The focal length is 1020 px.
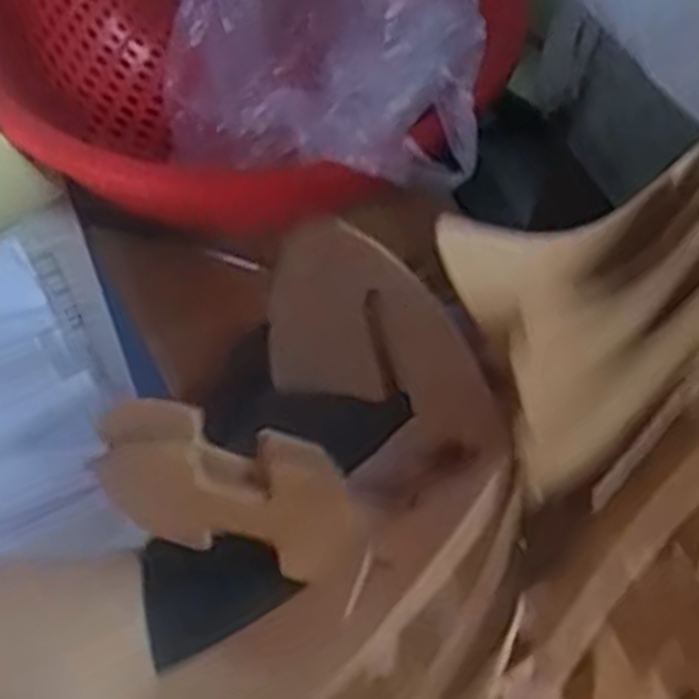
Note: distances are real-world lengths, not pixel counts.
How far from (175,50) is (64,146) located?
100mm

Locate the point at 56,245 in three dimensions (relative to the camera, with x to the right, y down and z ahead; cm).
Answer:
(-20.1, -7.2, 69.7)

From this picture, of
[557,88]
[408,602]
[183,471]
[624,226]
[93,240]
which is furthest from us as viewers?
[93,240]

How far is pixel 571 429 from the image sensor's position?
0.203 meters

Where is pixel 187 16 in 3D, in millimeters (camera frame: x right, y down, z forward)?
(-90, -184, 556)

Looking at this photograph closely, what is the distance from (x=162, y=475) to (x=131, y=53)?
1.350ft

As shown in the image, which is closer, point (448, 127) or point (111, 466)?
point (111, 466)

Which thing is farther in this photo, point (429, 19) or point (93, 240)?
point (93, 240)

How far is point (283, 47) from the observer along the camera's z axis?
1.917 feet

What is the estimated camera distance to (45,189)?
67.6 cm

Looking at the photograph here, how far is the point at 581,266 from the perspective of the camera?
0.798 ft

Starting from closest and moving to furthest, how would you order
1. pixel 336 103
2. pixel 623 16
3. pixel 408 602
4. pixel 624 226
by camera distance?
pixel 408 602, pixel 624 226, pixel 623 16, pixel 336 103

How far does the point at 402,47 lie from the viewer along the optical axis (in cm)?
57.7

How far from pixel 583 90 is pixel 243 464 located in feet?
1.144

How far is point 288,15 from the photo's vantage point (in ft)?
1.849

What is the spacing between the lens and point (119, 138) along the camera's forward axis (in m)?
0.663

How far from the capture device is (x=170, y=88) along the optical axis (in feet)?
1.967

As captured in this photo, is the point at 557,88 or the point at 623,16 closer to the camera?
the point at 623,16

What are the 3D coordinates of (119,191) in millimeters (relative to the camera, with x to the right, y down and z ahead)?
(-146, -101, 642)

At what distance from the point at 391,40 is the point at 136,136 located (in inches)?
7.55

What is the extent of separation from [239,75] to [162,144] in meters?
0.093

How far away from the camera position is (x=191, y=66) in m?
0.584

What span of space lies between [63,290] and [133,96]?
134 millimetres
